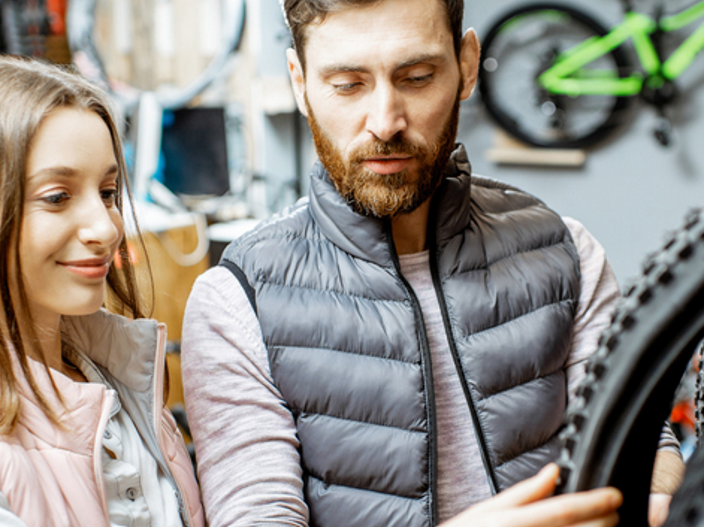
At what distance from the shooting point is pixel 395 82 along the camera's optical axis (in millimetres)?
1066

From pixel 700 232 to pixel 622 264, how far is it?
13.3ft

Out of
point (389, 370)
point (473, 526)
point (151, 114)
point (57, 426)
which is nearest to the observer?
point (473, 526)

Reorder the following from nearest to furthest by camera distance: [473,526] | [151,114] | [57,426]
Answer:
[473,526] < [57,426] < [151,114]

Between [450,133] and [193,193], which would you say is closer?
[450,133]

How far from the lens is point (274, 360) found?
1.07 meters

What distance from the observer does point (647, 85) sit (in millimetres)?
3944

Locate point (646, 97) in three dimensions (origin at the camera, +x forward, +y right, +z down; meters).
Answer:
(3.95, 1.48, -0.83)

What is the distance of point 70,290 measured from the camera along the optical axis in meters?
0.91

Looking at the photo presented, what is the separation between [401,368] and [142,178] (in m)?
3.06

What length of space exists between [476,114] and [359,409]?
3.63 meters

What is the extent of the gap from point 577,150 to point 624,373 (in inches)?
155

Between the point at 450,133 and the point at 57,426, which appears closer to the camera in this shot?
the point at 57,426

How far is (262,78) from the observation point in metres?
3.85

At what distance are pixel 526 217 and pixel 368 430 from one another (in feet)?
1.46

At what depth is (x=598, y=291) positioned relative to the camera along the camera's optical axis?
47.4 inches

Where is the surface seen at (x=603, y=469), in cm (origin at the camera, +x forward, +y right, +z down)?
(45, 15, 12)

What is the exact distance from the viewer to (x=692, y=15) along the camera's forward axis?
152 inches

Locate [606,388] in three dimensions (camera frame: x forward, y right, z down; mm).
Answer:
(430, 141, 70)

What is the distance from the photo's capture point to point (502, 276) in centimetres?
115

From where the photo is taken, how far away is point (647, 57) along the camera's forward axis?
3929mm

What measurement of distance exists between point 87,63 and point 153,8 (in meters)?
0.45

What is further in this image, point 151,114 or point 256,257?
point 151,114
